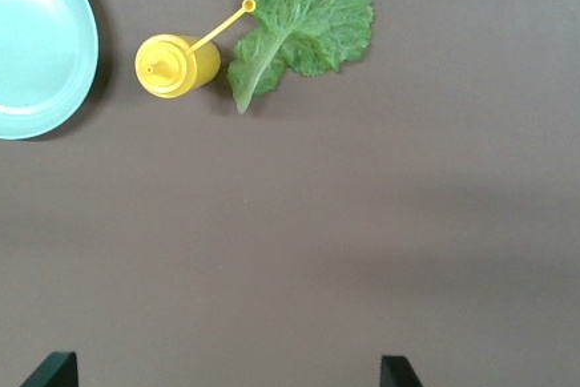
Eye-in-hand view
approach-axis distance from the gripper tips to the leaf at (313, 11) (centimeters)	35
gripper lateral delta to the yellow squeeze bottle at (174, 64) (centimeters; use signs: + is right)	-6
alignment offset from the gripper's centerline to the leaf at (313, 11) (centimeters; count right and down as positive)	6, -18
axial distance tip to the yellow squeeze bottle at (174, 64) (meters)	0.23
